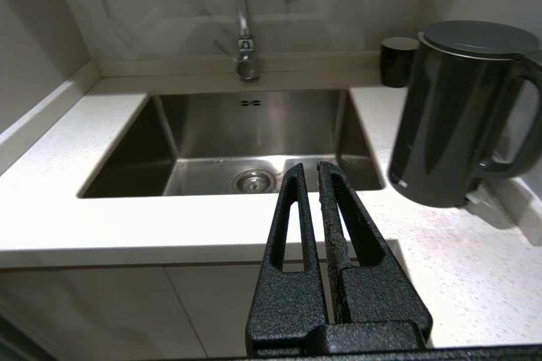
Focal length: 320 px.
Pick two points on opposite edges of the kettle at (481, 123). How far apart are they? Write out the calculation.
Physical size ≈ 23.9 cm
Opposite edges: (463, 204), (504, 25)
Size in pixels = √((504 - 463)² + (204 - 25)²) = 184 px
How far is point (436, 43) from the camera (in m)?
0.372
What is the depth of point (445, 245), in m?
0.426
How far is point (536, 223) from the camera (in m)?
0.415
